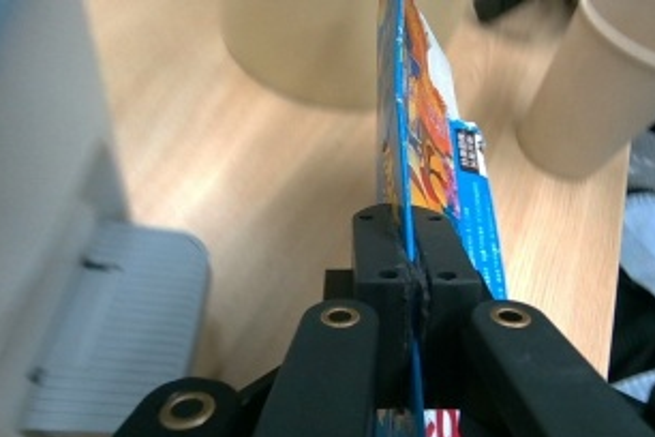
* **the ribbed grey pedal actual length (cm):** 6.4
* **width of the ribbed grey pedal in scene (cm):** 4.0
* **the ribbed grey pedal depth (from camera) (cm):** 13.8
